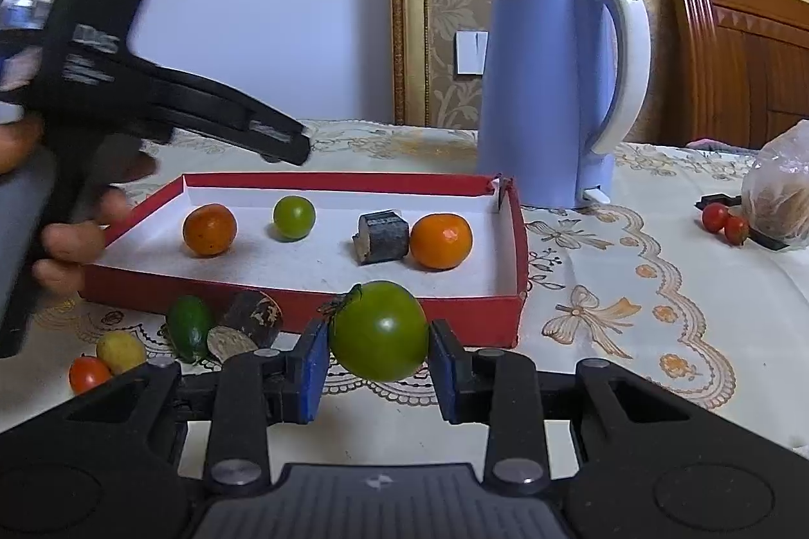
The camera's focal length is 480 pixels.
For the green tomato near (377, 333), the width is 28 mm.
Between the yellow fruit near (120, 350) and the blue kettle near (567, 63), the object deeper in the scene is the blue kettle.
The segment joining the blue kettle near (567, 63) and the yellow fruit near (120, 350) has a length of 409 mm.
